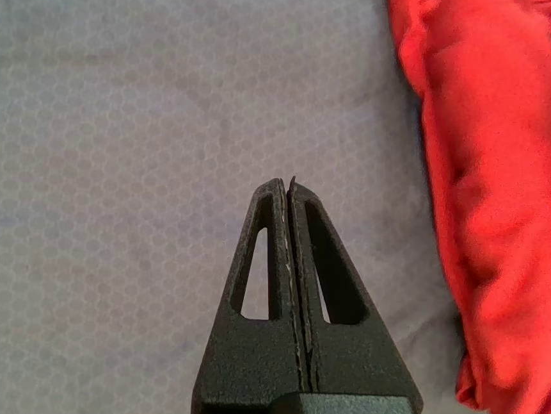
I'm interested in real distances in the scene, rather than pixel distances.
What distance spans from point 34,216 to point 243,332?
0.159 metres

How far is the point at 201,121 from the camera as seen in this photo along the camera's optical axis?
22.3 cm

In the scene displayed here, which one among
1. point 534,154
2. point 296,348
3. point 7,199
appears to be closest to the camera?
point 296,348

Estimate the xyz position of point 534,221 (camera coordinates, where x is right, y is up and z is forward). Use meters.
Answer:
(0.141, -0.008, 0.237)

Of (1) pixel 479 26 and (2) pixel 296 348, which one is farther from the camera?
(1) pixel 479 26

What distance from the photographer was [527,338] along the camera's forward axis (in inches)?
9.26

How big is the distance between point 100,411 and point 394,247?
7.47 inches

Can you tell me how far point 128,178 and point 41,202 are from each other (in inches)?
1.68

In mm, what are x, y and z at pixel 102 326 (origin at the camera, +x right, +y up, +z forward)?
(-89, -61, 207)

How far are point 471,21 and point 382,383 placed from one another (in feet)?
0.755

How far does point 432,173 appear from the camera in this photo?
0.847 feet

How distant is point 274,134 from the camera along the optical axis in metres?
0.238

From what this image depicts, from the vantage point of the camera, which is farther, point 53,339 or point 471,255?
point 471,255

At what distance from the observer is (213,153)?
226 mm

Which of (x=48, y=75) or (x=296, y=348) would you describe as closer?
(x=296, y=348)

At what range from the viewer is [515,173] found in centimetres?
23.7

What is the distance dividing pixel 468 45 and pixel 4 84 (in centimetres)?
24.1

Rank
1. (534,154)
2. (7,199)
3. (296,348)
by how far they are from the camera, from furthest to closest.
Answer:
(534,154) → (7,199) → (296,348)

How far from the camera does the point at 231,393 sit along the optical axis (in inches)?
2.73

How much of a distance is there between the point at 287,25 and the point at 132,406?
0.225 meters

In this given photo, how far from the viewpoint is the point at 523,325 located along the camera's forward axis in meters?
0.237

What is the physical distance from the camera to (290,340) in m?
0.080

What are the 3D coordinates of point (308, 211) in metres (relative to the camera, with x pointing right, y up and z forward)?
(0.009, -0.001, 0.114)
